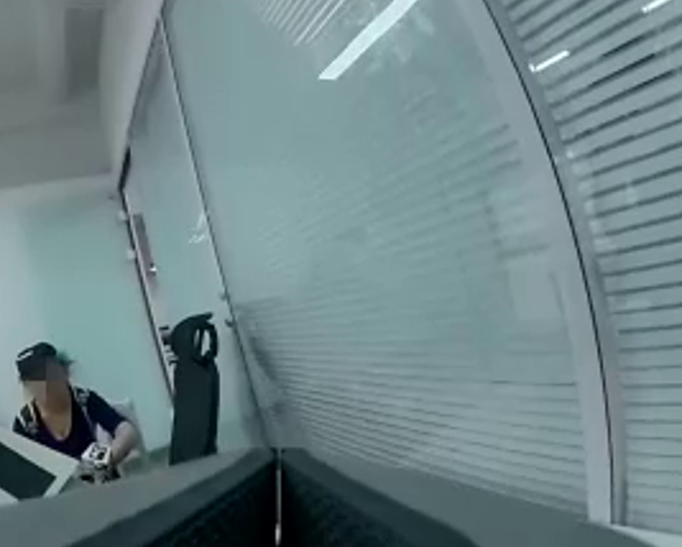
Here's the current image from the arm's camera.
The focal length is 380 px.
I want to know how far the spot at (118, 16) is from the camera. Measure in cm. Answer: ~176.0 cm
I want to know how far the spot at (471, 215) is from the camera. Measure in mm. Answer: ~517 mm
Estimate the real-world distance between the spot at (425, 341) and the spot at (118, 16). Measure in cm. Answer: ~244.2 cm
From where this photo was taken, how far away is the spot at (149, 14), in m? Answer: ~1.294 m
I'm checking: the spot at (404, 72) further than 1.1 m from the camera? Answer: No
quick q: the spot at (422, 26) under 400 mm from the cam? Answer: No
